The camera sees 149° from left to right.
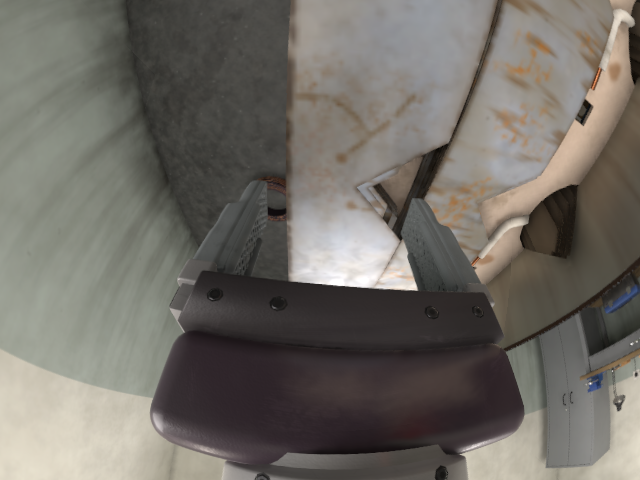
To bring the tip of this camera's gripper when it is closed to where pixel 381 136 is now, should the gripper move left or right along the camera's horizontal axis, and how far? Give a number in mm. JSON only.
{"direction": "right", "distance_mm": 24}

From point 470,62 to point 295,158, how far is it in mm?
121

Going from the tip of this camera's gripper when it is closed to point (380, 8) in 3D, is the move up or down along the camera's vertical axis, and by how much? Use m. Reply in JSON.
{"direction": "up", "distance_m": 0.087}

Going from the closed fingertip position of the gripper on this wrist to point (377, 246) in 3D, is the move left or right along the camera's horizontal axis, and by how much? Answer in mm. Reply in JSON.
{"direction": "right", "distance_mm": 39}

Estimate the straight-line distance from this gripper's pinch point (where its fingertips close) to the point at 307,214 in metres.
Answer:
0.045

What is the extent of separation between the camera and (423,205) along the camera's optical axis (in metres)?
0.136

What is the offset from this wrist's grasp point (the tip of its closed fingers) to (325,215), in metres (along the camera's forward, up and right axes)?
(0.038, -0.001, -0.007)

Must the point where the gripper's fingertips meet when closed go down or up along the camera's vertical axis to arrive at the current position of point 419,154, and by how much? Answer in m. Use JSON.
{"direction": "up", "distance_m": 0.032}

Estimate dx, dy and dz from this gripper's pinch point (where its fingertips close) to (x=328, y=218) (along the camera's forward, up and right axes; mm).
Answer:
(40, -3, -5)

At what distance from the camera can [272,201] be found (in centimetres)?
117.9

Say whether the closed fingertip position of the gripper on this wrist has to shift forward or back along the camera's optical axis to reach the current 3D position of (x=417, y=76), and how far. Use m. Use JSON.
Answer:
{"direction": "back", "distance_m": 0.053}

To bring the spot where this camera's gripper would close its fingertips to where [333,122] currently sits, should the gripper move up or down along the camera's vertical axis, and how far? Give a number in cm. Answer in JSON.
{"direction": "up", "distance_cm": 4.7}

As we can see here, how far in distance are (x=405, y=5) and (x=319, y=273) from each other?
0.242m

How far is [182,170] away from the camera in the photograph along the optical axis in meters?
1.072

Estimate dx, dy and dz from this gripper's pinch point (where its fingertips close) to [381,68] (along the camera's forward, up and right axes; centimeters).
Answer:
(-5.2, 6.6, 1.9)

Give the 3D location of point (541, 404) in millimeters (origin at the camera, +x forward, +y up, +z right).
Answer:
(1406, -1778, 2394)

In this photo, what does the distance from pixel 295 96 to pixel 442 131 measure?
0.087 metres

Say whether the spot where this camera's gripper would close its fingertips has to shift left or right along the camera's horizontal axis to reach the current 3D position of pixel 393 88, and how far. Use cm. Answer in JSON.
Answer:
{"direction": "right", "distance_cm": 2.7}

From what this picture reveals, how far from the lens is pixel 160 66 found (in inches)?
25.29

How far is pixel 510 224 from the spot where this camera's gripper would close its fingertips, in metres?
0.183
